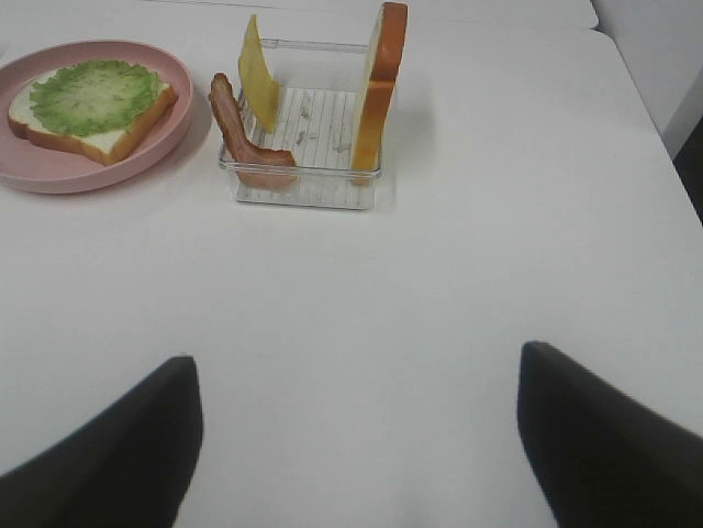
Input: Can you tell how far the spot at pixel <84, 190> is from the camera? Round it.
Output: ~47 centimeters.
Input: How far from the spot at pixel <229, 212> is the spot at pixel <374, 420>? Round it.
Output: ~22 centimeters.
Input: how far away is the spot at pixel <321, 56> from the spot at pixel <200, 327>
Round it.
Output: ~31 centimeters.
